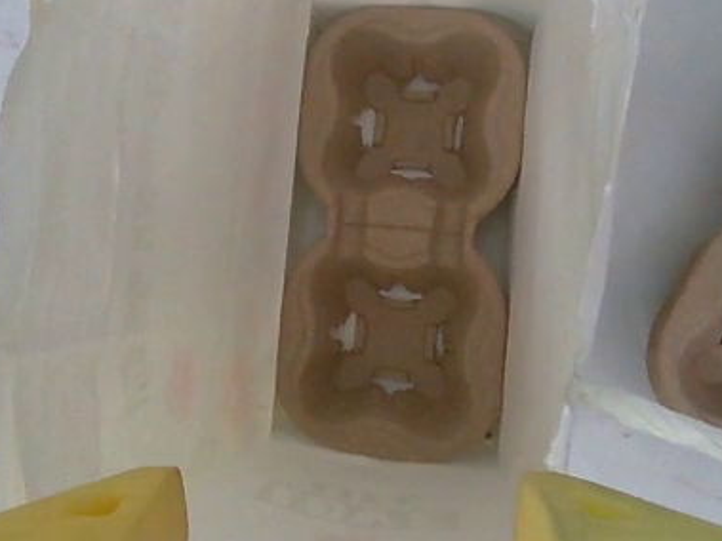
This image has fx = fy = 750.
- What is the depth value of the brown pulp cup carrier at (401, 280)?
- The scene depth at the brown pulp cup carrier at (401, 280) is 36.4 cm.
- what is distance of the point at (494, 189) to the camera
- From where the picture was taken, the point at (494, 189) is about 34.8 cm away.
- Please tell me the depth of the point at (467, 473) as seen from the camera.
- Seen from the camera, the point at (467, 473) lies at a depth of 34.1 cm.
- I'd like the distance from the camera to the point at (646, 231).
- In camera coordinates, the point at (646, 231) has a depth of 38.4 cm.
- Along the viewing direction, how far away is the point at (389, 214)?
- From the lens, the point at (389, 214) is about 35.4 cm away.
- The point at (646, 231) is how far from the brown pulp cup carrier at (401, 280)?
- In the real scene, the brown pulp cup carrier at (401, 280) and the point at (646, 231) are separated by 13.0 cm, point to point.
